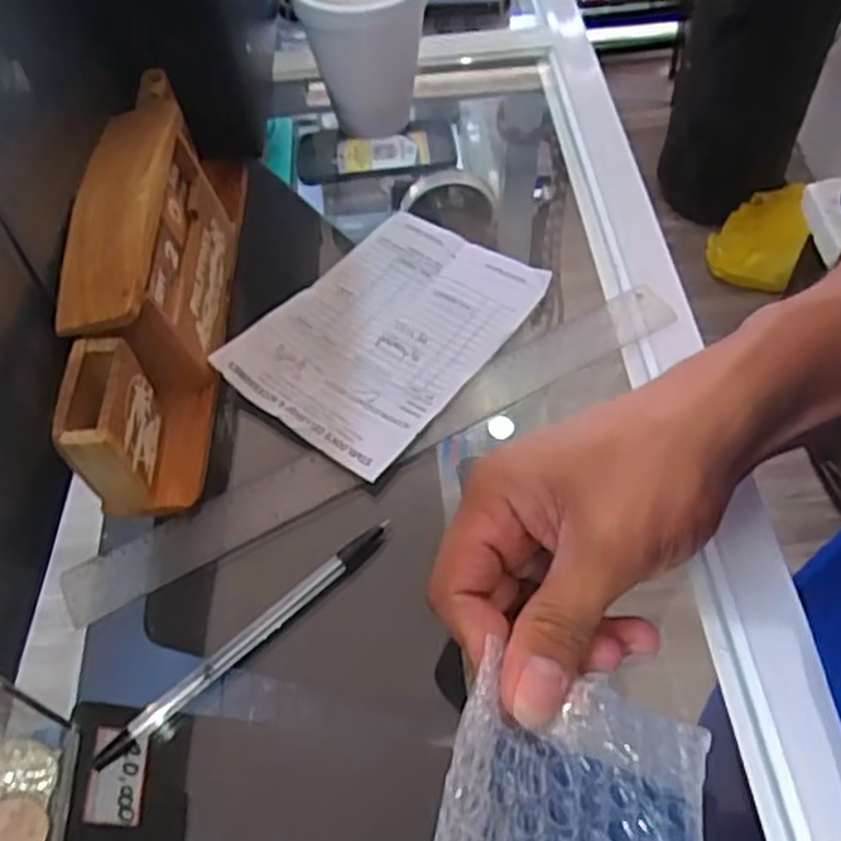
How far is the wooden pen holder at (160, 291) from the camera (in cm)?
38.5
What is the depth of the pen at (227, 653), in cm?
31.8
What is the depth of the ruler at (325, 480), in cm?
37.2
